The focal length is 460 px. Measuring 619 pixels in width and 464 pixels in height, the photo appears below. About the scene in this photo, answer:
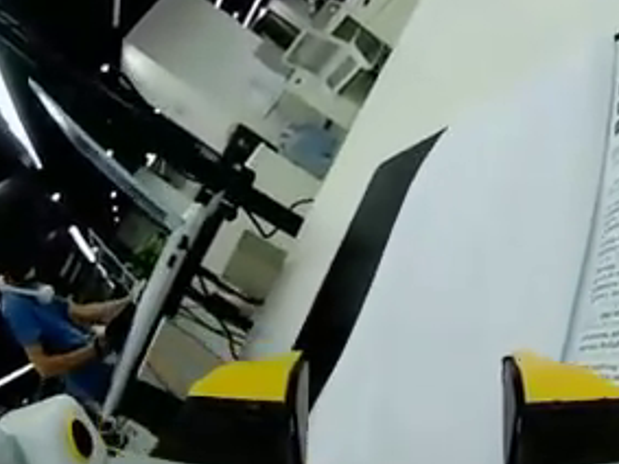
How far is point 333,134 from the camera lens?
13.329 ft

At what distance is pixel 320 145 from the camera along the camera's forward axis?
4.01m

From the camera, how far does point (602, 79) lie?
0.19 m

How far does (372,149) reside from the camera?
1.686 ft

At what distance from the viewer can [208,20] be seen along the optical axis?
4.42m

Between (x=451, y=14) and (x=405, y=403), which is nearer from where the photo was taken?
(x=405, y=403)

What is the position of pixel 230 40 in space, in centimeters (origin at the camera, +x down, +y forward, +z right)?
(-189.5, 437.4, -85.5)

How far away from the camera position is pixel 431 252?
0.27 m

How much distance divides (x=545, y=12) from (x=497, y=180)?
0.573 ft

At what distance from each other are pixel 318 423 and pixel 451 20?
0.49m

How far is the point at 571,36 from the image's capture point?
24.7cm

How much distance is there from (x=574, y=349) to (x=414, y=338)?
10.7cm

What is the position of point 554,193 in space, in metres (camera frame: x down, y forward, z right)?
(-0.015, 0.188, 0.110)

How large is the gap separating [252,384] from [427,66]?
1.604 feet

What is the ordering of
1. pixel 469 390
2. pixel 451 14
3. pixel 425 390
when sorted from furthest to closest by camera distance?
pixel 451 14
pixel 425 390
pixel 469 390

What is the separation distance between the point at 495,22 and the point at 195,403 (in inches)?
16.87

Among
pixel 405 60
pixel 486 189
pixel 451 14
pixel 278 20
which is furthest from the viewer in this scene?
pixel 278 20

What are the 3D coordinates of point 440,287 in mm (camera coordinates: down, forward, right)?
(31, 238, 69)

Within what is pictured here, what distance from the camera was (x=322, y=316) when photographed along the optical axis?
1.268 ft

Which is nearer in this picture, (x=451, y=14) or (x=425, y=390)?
(x=425, y=390)

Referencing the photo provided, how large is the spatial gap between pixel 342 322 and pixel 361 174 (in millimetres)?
211

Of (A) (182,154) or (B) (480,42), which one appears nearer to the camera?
(B) (480,42)

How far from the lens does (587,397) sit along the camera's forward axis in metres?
0.08
